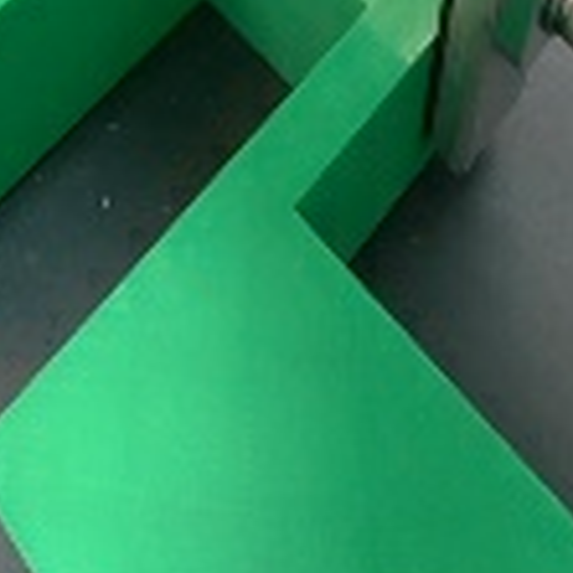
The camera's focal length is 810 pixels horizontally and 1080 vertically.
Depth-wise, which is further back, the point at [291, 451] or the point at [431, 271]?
The point at [431, 271].

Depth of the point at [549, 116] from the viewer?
0.148 meters.

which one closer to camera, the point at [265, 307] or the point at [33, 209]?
The point at [265, 307].

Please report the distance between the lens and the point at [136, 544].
0.105 meters.

